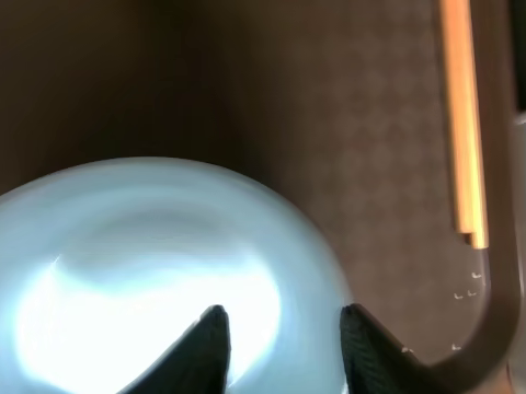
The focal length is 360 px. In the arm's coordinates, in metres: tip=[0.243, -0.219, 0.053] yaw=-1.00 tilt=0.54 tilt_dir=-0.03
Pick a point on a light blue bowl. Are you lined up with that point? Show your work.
Light blue bowl: pixel (79, 271)
Where the gripper would land: (242, 284)
Gap right in the picture ≈ -0.055 m
Gap up in the picture ≈ 0.008 m
Picture right, in the arm's axes = (cos(yaw), sin(yaw)) = (cos(-1.00), sin(-1.00)) = (0.540, -0.841)
Picture up, in the arm's axes = (-sin(yaw), cos(yaw)) = (0.841, 0.540)
Move = gap right × picture right + gap up × picture up = -0.055 × (0.540, -0.841) + 0.008 × (0.841, 0.540) = (-0.023, 0.051) m
New position = tip + move = (0.243, -0.219) + (-0.023, 0.051) = (0.220, -0.168) m
Distance to move = √((-0.023)² + 0.051²) = 0.056 m
Lined up (within 0.02 m)? 0.056 ≥ 0.02, so no
